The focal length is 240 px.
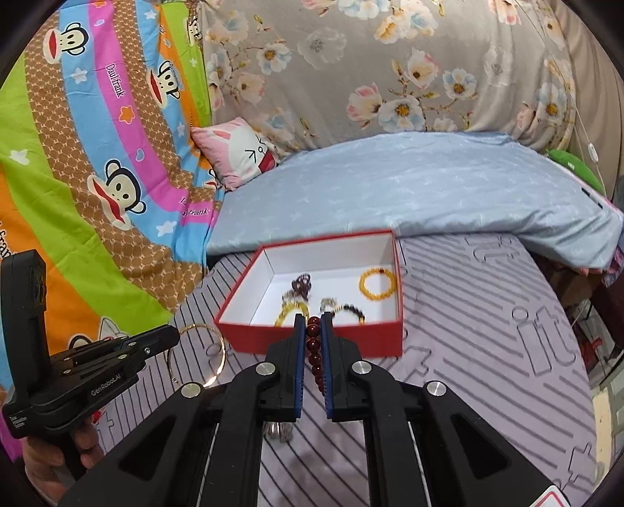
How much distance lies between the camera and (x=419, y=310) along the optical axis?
298 millimetres

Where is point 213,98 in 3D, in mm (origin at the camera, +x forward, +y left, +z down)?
(907, 489, -798)

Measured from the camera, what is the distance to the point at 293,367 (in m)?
0.076

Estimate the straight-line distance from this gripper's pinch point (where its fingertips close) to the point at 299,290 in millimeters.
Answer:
258

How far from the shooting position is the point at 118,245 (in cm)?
41.1

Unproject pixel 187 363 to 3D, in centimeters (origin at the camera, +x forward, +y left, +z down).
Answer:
(31.7, 19.6, 15.8)

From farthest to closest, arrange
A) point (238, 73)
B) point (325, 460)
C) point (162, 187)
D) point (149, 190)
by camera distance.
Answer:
point (238, 73) > point (162, 187) > point (149, 190) > point (325, 460)

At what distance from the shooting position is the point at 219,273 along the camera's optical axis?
0.514m

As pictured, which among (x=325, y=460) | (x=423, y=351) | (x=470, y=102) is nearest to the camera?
(x=325, y=460)

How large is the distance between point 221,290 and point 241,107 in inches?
41.35

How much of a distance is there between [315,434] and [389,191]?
530 millimetres

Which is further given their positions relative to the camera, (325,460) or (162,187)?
(162,187)

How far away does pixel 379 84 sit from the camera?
0.838m

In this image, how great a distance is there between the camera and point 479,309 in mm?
262

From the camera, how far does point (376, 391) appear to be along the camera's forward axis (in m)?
0.060

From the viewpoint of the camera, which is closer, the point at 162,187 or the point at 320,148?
the point at 162,187

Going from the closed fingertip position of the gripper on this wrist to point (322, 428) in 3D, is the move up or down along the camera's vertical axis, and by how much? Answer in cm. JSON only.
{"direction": "down", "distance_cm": 13.6}

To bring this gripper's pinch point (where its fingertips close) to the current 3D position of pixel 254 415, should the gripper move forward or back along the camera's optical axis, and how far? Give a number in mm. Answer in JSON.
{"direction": "back", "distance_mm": 76}

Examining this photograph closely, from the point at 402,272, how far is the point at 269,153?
1.025 meters

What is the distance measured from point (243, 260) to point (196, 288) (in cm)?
12.6

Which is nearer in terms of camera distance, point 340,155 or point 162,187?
point 162,187

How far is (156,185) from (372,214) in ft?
2.136

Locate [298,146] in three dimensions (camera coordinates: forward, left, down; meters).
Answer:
(1.155, 0.081, -0.605)

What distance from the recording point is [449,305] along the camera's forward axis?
0.939ft

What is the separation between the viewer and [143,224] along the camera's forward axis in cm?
52.6

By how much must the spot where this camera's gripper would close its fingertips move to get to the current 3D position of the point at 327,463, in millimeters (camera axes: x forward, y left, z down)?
(45, -13, 158)

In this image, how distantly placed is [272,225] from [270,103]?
82.6 centimetres
